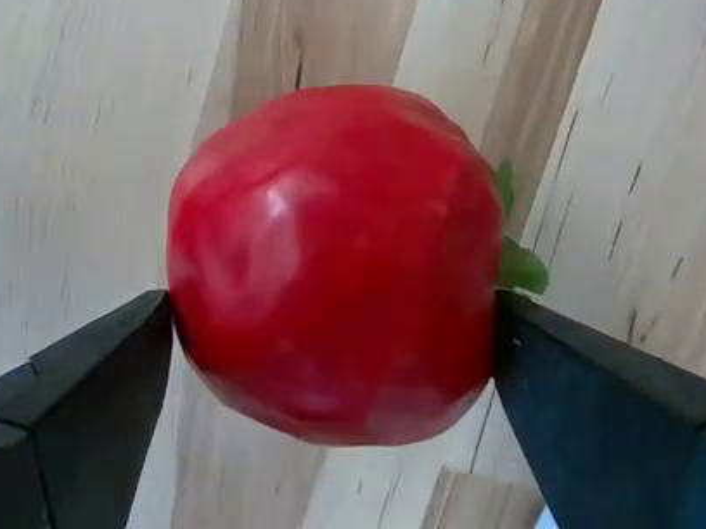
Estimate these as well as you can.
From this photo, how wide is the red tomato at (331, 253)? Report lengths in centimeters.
5.6 cm

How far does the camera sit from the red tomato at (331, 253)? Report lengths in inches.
3.2 in

